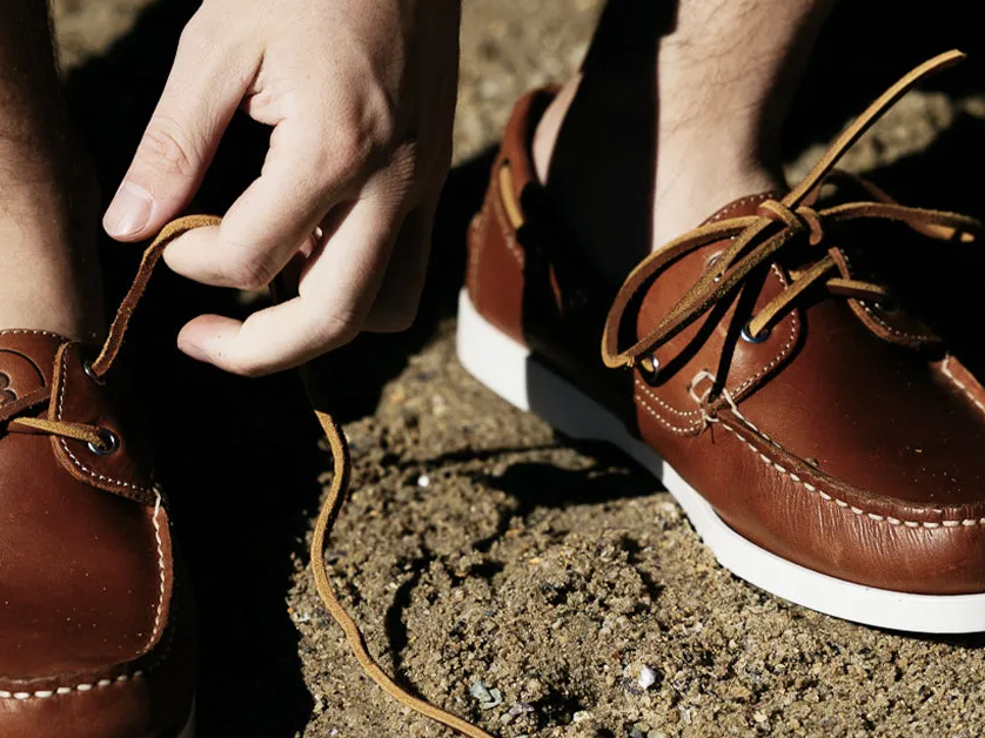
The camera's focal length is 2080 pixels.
The Euclidean distance from the leather upper @ (13, 564) to the shoelace bow @ (774, 239) measures 254 mm.
The z-distance from the camera to the shoelace bow @ (774, 239) is 650 mm.
Of pixel (423, 101) and pixel (612, 267), the more distant from the viewpoint is pixel (612, 267).
From the look of it, the leather upper @ (13, 564) is 604 mm from the camera.
Measured from the camera, pixel (364, 263) is 574 mm away.
The z-distance from the camera to pixel (58, 267) is 649 mm.
Pixel (423, 101) and pixel (58, 267) sit about 141 mm from each other.
